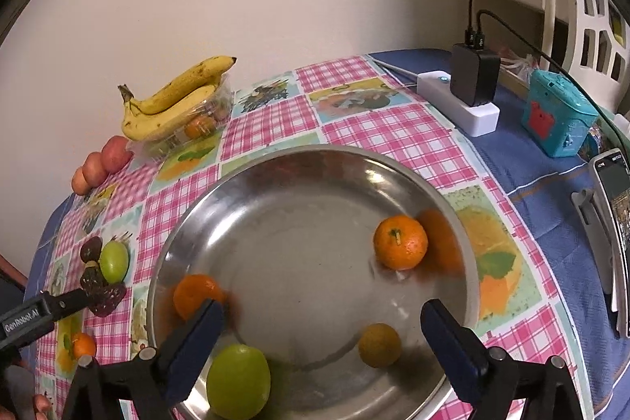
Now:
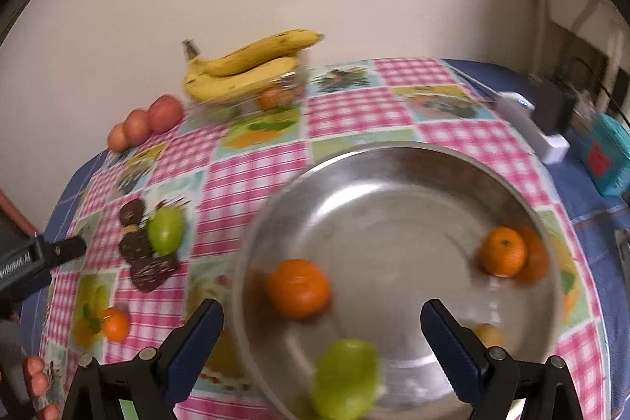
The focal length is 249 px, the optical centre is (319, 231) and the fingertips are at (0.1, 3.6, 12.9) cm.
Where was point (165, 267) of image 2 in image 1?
[114, 293]
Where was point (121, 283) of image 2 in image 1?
[88, 313]
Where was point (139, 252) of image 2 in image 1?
[96, 283]
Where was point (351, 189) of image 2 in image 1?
[248, 204]
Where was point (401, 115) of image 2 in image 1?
[308, 120]
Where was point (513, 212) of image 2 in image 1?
[413, 196]
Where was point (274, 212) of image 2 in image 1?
[179, 236]
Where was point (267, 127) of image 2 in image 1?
[192, 156]
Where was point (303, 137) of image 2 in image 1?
[218, 160]
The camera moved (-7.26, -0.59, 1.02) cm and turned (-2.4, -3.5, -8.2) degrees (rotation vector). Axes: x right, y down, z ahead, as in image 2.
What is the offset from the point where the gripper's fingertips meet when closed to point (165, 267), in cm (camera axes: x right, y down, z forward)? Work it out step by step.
Match in image 1: (114, 293)
Lens distortion: too large to triangulate
Depth ≈ 19.7 cm
Right of the camera ≈ -14.2 cm
Down from the camera ≈ 3.3 cm
Offset = (right, down, depth) − fingertips = (-14.2, 3.3, 19.7) − (0.1, 3.6, 12.9) = (-14.3, -0.3, 6.8) cm
If I closed now, would that point be between the fingertips? no
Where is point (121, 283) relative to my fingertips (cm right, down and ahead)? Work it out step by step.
Match in image 1: (88, 313)
Lens distortion: too large to triangulate
Depth ≈ 22.0 cm
Right of the camera ≈ -23.4 cm
Down from the camera ≈ 6.1 cm
Offset = (right, down, depth) − fingertips = (-23.4, 6.1, 22.0) − (0.1, 3.6, 12.9) = (-23.5, 2.5, 9.1) cm
If I closed now, would that point be between the fingertips? no
